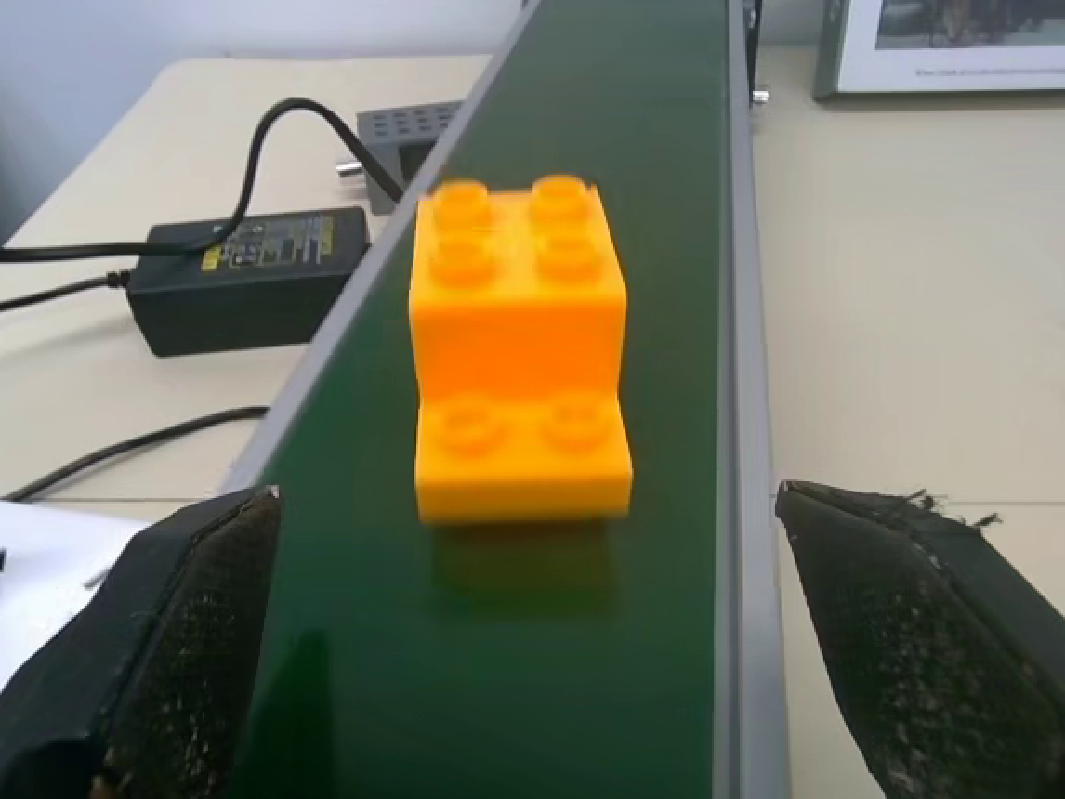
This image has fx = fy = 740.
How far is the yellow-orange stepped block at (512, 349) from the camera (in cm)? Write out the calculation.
Physical size ≈ 3.4 cm
Opposite edges: (412, 353), (624, 345)
Size in pixels = √((624 - 412)² + (353 - 345)²) = 212 px
Depth = focal length × physical size / size in pixels = 740 × 3.4 / 212 = 11.9 cm
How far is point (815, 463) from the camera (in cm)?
23.2
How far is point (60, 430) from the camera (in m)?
0.280
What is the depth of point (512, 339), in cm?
11.7
